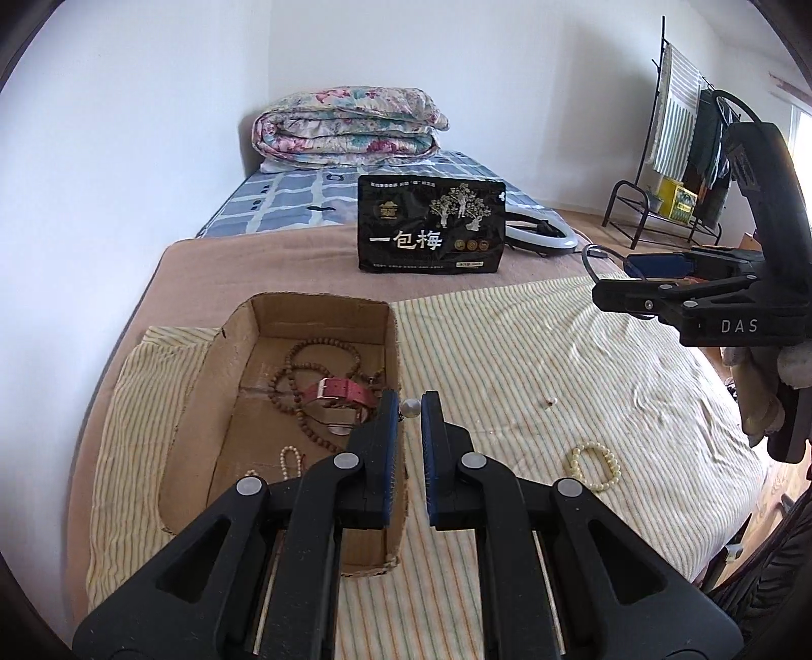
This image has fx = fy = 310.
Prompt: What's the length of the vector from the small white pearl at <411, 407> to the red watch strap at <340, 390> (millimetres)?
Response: 86

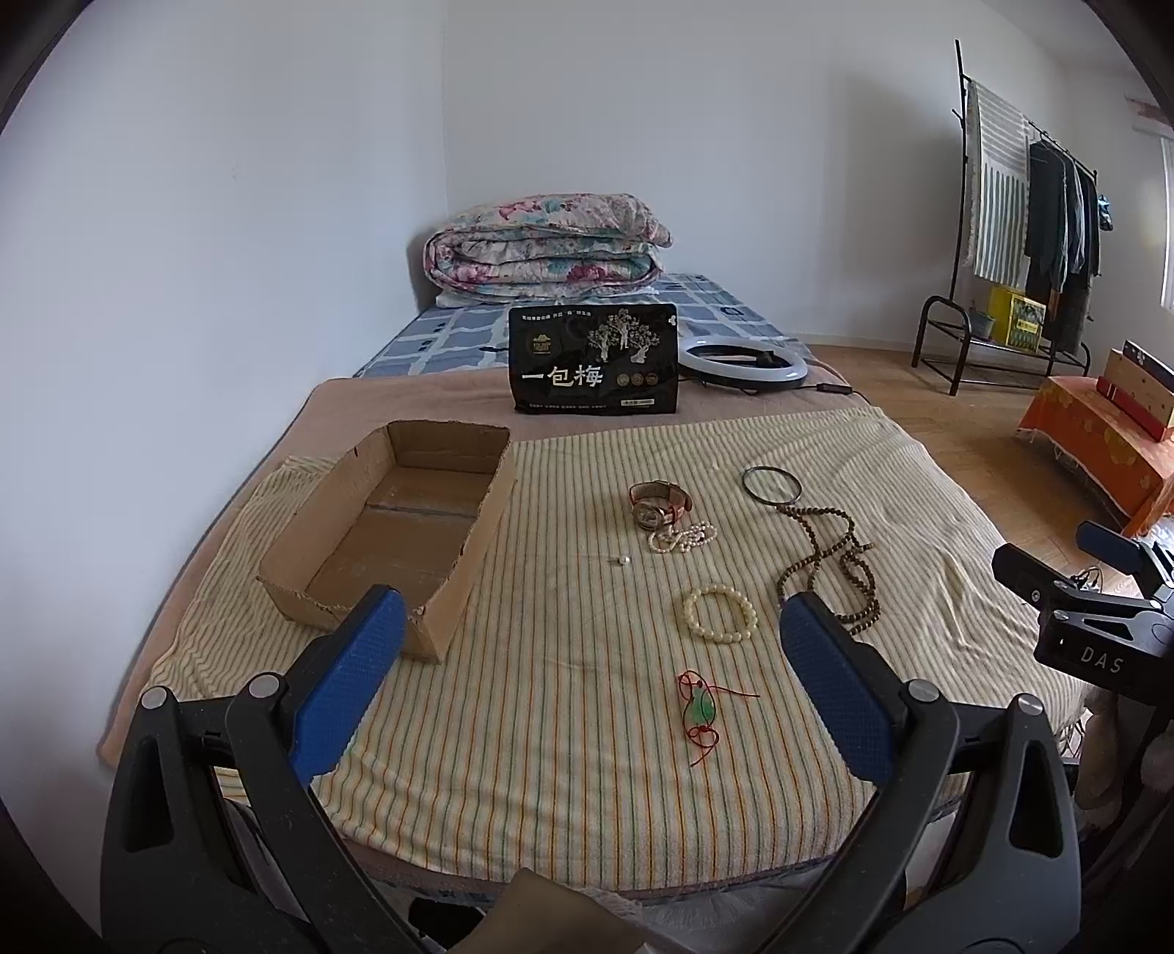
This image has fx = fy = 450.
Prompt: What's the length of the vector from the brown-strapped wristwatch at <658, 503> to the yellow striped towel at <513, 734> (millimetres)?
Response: 271

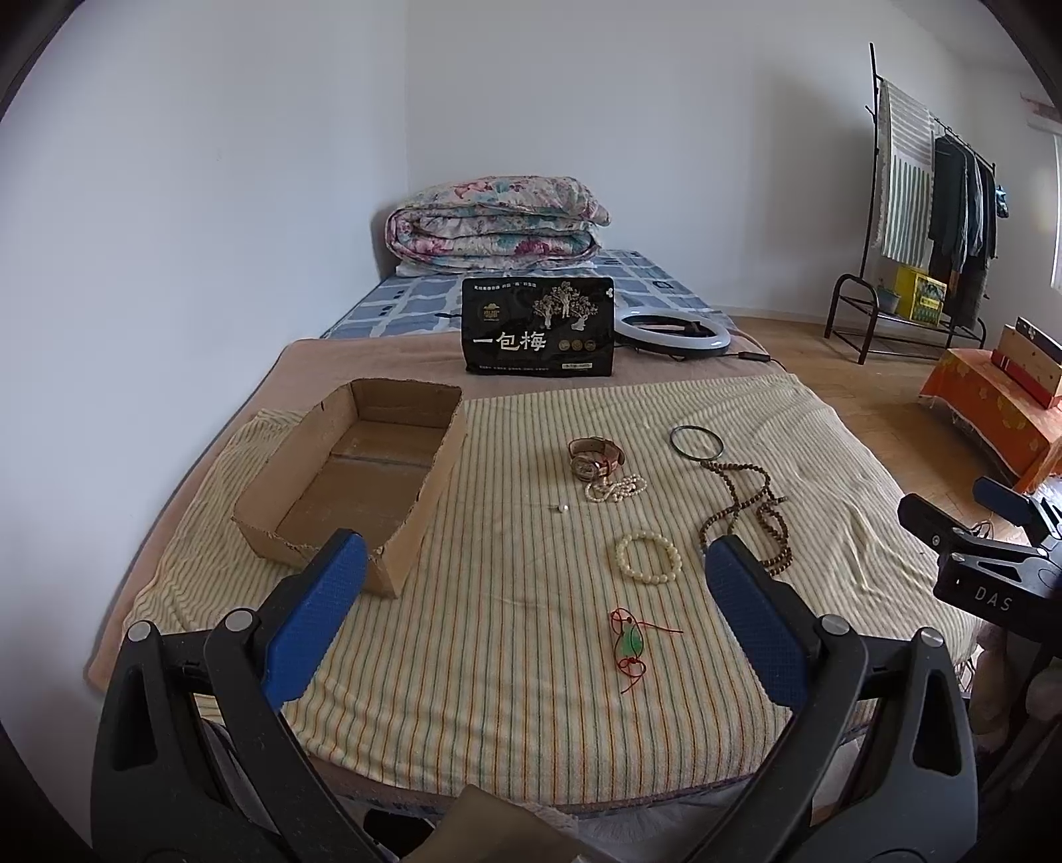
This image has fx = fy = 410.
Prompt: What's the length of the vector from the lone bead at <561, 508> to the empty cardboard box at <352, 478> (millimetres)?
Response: 231

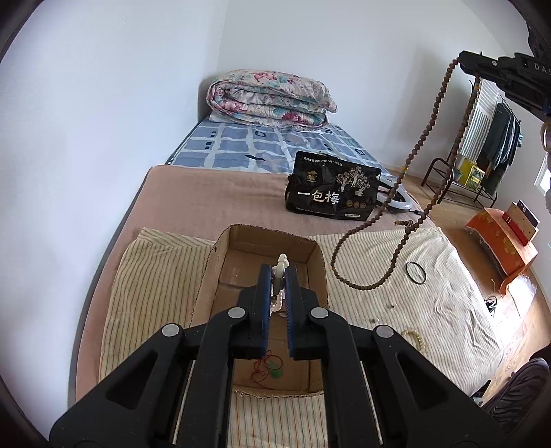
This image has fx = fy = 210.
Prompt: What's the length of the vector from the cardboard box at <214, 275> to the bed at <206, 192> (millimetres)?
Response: 275

